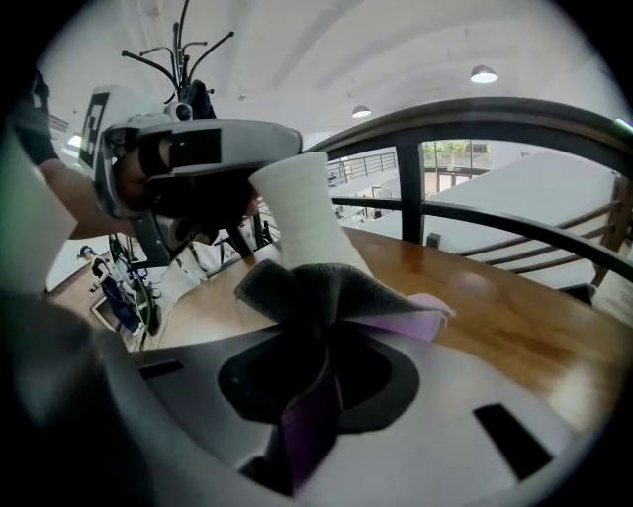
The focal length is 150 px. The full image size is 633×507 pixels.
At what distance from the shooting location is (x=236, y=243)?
480 mm

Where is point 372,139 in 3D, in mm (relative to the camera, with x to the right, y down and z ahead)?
(131, -285, 320)

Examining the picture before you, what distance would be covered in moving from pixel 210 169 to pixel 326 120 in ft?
18.467

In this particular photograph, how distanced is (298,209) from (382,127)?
358mm

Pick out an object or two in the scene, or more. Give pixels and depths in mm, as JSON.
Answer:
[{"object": "white flower pot", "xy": [303, 214], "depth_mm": 100}]

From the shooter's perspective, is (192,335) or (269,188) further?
(192,335)

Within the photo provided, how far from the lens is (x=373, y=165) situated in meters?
5.277

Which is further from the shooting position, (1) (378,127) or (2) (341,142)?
(2) (341,142)

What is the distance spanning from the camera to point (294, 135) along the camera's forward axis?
0.070 metres

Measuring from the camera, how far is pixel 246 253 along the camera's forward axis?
0.506 metres

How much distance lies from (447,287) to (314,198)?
25.1 cm

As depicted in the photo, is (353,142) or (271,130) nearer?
(271,130)

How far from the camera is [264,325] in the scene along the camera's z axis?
23.2 cm

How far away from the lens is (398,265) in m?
0.275

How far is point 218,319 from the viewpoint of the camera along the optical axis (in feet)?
0.855

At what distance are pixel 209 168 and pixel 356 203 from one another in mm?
536

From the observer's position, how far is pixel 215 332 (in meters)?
0.232

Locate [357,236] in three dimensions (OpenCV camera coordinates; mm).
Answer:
(106, -41, 426)
